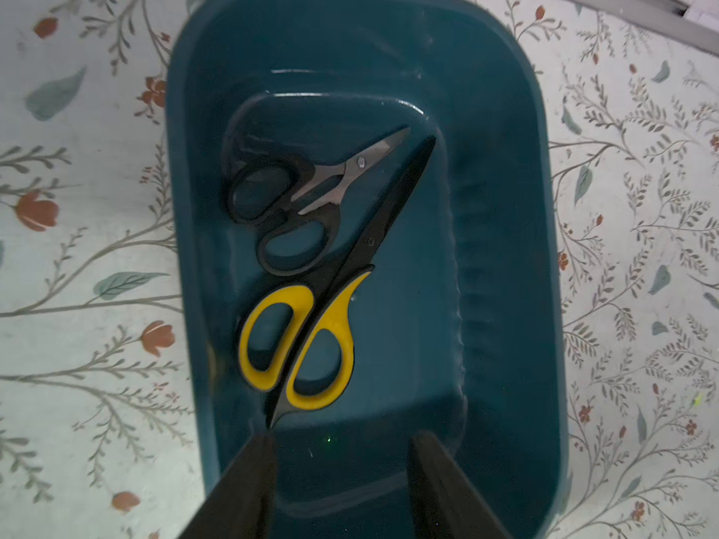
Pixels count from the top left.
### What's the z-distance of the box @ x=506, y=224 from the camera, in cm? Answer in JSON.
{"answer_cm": 18.4}

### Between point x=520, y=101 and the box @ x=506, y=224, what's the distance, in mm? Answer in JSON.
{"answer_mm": 58}

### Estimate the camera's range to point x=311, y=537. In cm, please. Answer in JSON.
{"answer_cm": 17.7}

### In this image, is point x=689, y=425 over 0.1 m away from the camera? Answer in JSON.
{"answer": true}

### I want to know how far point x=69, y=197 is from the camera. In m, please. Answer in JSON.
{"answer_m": 0.144}

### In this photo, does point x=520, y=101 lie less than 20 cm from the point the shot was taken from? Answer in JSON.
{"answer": true}

